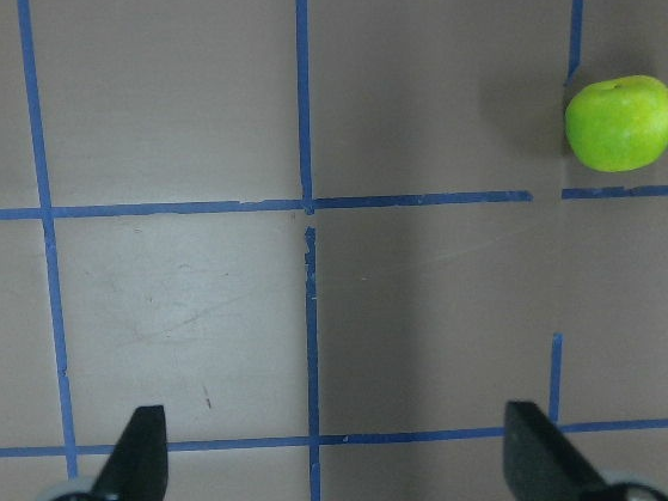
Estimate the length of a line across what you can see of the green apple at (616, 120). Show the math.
Physical size ≈ 7.6 cm
Edges: (616, 79), (616, 171)
Size in the image = 171 − 79 = 92 px
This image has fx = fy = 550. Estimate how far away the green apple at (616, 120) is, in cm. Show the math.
Distance = focal length × physical size ÷ size in the image = 550 × 7.6 ÷ 92 = 45.4 cm
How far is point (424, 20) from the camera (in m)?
0.49
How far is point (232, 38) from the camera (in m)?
0.49
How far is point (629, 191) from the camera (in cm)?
51.9
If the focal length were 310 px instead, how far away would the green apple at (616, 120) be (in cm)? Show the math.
Distance = focal length × physical size ÷ size in the image = 310 × 7.6 ÷ 92 = 25.6 cm
